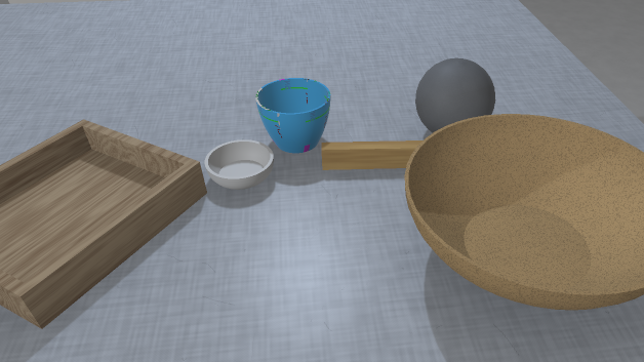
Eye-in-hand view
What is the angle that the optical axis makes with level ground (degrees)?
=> Approx. 38 deg
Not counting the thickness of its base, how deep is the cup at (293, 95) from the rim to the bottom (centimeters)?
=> Approx. 4 centimeters
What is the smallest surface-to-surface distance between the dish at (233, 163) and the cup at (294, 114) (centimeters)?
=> Approx. 1 centimeter
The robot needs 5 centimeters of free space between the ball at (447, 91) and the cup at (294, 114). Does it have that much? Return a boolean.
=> True
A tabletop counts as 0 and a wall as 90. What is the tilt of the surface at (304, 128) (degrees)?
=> Approx. 79 deg
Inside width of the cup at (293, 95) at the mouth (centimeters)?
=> Approx. 6 centimeters
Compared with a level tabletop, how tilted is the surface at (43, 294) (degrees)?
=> Approx. 90 deg
